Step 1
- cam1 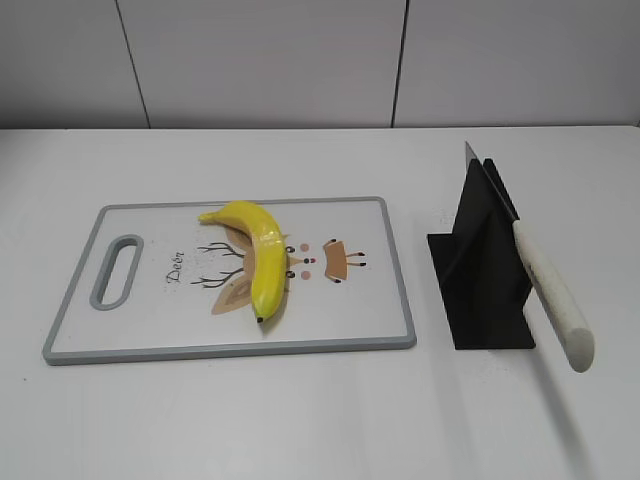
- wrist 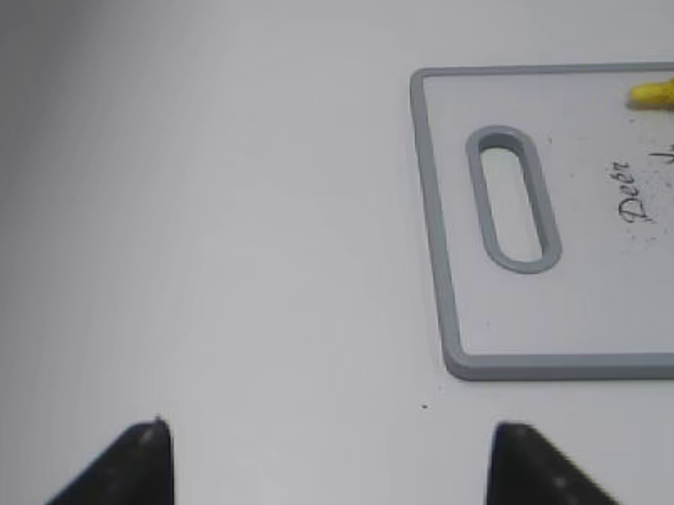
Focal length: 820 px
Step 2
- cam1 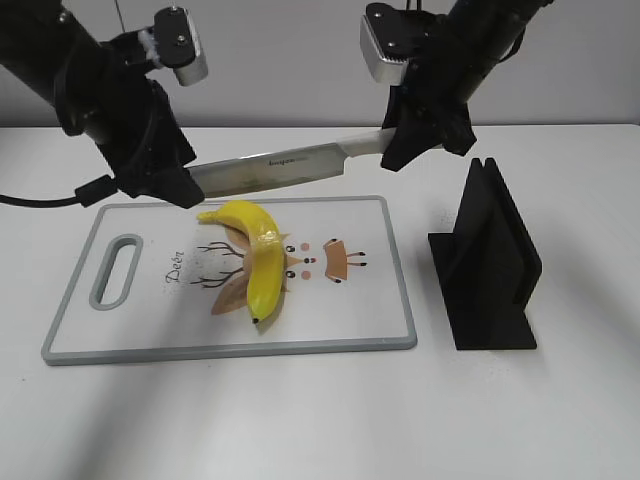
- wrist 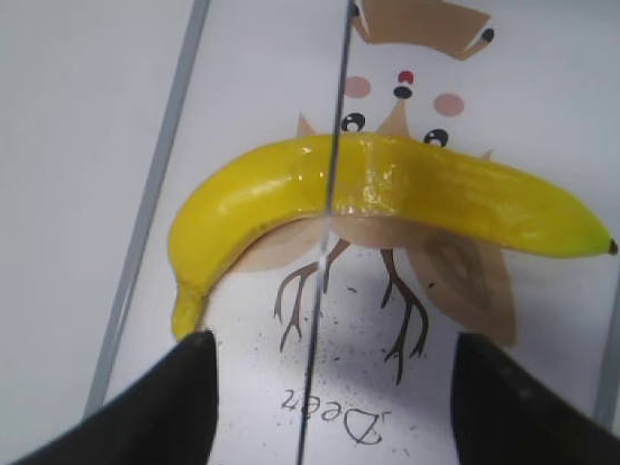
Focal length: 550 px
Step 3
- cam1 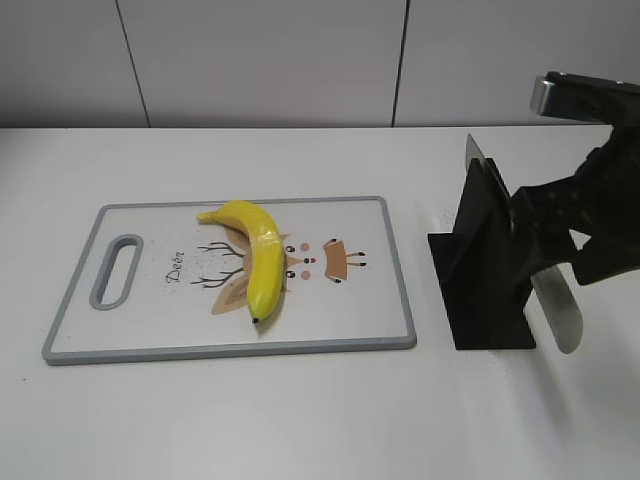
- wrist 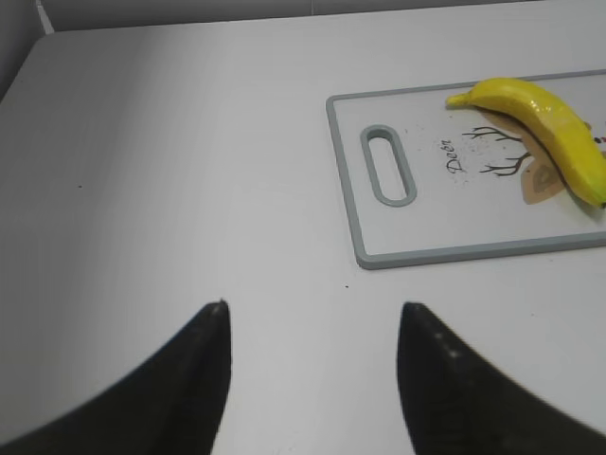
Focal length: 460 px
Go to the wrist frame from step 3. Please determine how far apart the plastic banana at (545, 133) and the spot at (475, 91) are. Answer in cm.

Around 8.3 centimetres

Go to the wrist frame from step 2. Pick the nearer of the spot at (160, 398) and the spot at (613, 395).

The spot at (160, 398)

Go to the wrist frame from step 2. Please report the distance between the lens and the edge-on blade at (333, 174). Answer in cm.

Around 21.9 centimetres

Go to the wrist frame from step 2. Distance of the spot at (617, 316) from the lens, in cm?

Around 23.0 centimetres

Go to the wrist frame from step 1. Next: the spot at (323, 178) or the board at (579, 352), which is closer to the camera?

The board at (579, 352)

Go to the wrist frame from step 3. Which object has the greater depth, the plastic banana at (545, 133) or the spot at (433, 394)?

The plastic banana at (545, 133)

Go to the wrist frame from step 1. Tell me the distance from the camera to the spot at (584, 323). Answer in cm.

Around 40.2 centimetres

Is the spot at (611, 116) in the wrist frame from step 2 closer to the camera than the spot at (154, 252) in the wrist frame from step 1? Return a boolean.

True

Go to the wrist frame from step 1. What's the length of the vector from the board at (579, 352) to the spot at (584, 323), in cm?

Around 1.7 centimetres

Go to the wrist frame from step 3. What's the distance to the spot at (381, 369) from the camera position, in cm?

Around 33.6 centimetres

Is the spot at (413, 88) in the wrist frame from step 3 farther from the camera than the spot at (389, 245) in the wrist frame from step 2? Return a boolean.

True

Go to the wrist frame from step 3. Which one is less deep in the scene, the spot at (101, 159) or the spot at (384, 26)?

The spot at (101, 159)

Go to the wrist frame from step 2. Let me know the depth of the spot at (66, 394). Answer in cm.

Around 26.3 centimetres

